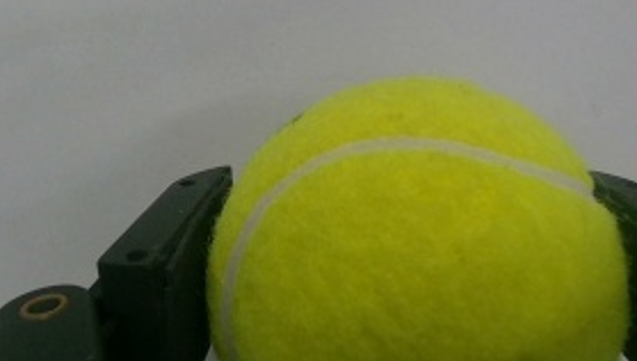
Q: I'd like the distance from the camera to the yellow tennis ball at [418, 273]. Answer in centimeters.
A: 5.4 cm.
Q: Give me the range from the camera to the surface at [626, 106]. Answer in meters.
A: 0.142 m.
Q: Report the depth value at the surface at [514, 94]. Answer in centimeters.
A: 14.0 cm.
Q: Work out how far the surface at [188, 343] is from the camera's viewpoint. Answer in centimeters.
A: 7.5 cm.
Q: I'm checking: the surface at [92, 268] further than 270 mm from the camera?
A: Nope.
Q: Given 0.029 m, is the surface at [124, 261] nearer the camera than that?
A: Nope.
